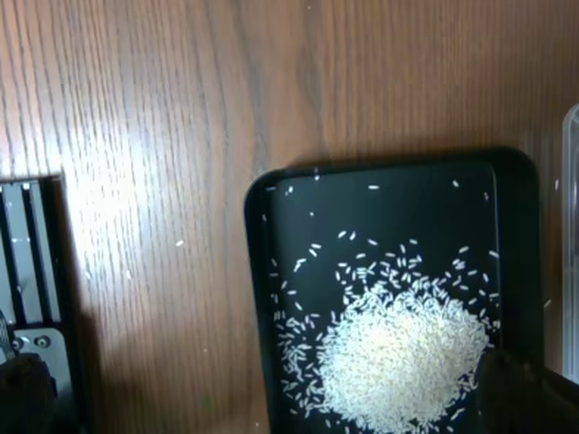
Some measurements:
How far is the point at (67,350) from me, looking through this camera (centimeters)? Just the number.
33.4
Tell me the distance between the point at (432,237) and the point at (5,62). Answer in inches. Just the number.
13.1
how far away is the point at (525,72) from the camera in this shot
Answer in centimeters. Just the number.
34.1
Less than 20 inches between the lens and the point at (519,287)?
yes
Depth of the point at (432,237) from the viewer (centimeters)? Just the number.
35.3
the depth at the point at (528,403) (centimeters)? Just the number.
7.9
